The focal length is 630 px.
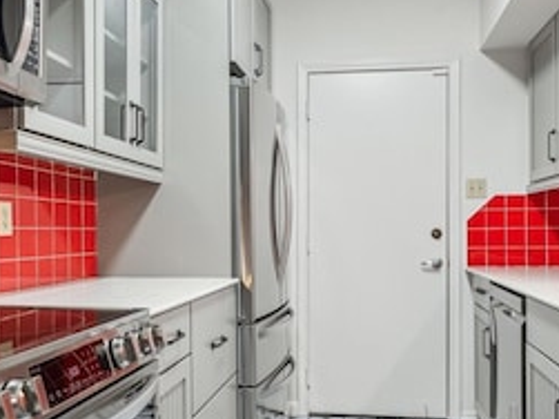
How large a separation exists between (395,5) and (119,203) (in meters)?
1.91

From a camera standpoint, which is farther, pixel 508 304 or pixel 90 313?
pixel 508 304

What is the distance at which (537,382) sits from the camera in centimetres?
204

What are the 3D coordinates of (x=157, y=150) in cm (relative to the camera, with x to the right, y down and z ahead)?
(-49, -23, 254)

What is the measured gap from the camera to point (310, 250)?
3.53 m

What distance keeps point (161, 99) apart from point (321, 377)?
1791 millimetres

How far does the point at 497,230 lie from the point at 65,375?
2741 mm

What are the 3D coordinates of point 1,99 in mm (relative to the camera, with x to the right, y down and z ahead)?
(-649, -255, 1500)

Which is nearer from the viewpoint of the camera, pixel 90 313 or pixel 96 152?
pixel 90 313

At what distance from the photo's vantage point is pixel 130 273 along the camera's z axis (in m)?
2.61

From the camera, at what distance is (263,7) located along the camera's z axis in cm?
335

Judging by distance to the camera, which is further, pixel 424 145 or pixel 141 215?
pixel 424 145

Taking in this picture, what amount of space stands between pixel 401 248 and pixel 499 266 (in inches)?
20.6

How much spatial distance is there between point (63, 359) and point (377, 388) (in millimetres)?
2585

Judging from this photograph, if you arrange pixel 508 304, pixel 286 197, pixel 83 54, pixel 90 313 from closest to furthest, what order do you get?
pixel 90 313
pixel 83 54
pixel 508 304
pixel 286 197

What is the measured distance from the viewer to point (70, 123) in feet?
5.92

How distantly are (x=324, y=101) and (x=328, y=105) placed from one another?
0.04 meters

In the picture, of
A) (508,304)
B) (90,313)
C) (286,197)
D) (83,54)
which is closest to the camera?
(90,313)

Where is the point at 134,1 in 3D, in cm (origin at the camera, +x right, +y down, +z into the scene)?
(-52, -74, 231)

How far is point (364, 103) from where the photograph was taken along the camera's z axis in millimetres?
3518

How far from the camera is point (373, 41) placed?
11.6 ft

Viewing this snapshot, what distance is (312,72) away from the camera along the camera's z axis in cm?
357

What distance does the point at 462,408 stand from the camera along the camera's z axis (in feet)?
11.1
